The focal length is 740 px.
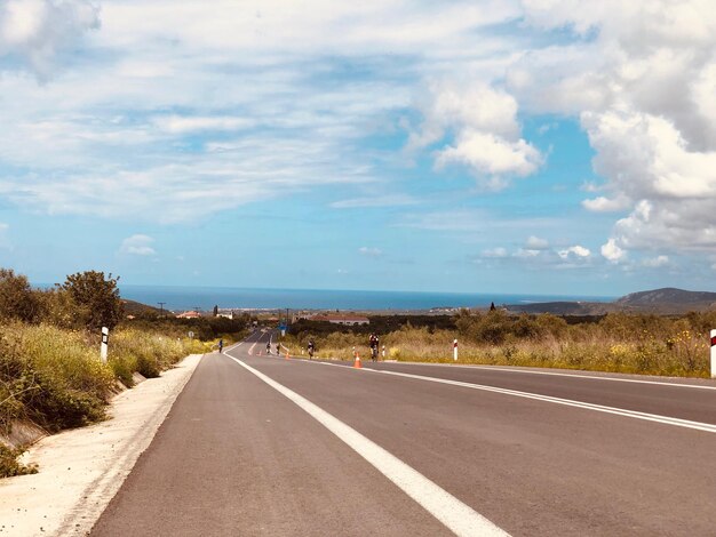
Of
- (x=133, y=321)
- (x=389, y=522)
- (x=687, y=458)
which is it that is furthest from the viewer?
(x=133, y=321)

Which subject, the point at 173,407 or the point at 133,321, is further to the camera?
the point at 133,321

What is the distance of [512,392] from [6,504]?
1048 centimetres

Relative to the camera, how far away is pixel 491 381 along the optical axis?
1805 centimetres

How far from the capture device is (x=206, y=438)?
920 centimetres

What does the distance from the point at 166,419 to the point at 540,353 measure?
1903 cm

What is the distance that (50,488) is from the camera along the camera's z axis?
21.6 ft

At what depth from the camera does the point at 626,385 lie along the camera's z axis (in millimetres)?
15539

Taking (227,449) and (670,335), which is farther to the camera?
(670,335)

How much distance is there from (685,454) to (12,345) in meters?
9.05

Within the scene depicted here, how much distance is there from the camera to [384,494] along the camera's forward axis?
6008 mm

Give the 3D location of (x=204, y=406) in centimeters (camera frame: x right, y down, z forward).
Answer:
(-274, 245, 1314)

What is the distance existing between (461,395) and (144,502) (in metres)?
9.11

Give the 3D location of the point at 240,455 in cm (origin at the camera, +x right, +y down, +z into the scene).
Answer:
(-125, 199, 788)

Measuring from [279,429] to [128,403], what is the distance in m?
5.77

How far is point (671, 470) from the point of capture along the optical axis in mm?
6707

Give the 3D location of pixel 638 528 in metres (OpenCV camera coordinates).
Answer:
(1.88, 1.74, 4.94)

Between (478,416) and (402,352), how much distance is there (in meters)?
33.5

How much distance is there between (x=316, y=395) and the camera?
1481cm

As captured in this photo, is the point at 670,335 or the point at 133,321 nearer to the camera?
the point at 670,335

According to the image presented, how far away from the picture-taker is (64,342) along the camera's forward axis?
14500mm

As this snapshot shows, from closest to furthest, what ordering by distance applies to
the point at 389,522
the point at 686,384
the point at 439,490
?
1. the point at 389,522
2. the point at 439,490
3. the point at 686,384

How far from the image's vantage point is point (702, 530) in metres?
4.84
